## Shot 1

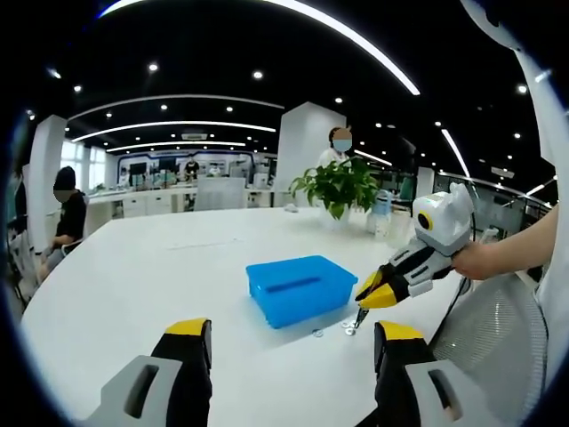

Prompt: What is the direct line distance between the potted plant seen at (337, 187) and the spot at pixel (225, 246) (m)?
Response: 0.46 m.

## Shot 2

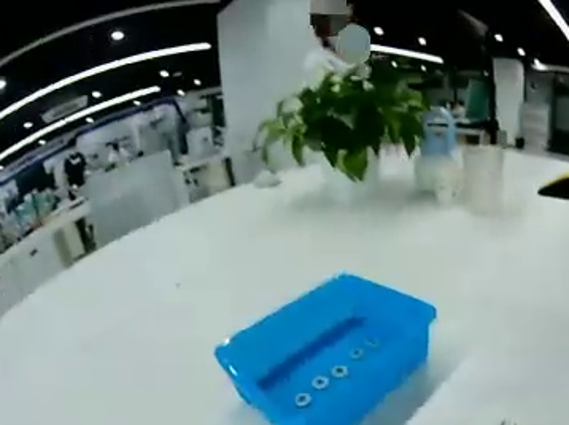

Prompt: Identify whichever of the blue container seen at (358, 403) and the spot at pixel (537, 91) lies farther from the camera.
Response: The spot at pixel (537, 91).

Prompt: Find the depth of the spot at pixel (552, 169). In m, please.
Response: 1.02 m.

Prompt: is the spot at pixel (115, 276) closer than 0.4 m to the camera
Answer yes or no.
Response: No.

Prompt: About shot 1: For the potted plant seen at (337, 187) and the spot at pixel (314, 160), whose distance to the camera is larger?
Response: The spot at pixel (314, 160).

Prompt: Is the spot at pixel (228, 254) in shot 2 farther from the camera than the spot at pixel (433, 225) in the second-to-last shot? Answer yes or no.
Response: Yes.

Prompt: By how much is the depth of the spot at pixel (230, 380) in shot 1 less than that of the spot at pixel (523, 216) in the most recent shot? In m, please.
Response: 0.41 m.

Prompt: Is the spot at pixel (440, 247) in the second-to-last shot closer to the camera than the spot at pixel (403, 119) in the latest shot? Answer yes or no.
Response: Yes.

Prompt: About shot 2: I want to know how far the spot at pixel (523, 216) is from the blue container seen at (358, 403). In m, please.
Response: 0.57 m.

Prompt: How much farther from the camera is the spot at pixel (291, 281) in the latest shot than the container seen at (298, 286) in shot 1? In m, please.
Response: 0.11 m.

